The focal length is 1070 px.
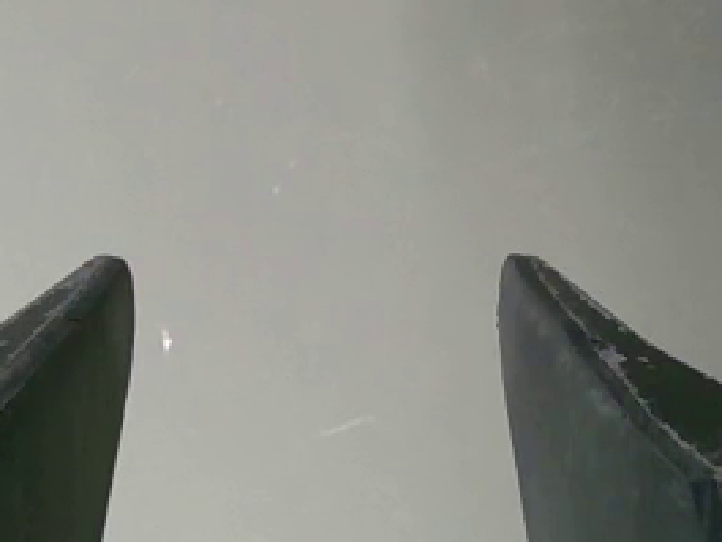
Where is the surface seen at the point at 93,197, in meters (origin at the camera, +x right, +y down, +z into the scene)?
(-0.082, -0.023, 0.324)

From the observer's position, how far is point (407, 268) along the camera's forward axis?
239 millimetres

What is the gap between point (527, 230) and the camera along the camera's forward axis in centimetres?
21.2

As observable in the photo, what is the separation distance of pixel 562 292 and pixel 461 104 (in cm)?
9.2

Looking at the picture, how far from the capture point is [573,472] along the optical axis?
11.0cm

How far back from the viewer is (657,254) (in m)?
0.194

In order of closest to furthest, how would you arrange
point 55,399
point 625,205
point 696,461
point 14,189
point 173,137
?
point 696,461, point 55,399, point 625,205, point 173,137, point 14,189

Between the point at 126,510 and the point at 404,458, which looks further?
the point at 126,510

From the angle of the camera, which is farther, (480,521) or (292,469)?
(292,469)

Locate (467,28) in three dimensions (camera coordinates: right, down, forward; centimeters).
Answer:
(2.1, -4.8, 20.6)

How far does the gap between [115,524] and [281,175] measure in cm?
17.3

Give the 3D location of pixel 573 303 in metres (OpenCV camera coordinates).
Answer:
(0.024, 0.003, 0.125)

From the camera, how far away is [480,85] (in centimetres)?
20.8

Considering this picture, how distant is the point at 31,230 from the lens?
359mm

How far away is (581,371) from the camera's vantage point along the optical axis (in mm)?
106

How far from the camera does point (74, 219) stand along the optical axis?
1.101 feet

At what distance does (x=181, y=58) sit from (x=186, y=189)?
3.6 centimetres

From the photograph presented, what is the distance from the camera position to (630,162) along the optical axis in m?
0.191

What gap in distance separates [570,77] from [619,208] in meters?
0.025

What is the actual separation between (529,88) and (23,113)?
19.8 centimetres

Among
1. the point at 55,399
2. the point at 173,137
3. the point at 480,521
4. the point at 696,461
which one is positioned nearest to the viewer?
the point at 696,461

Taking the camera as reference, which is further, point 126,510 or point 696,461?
point 126,510
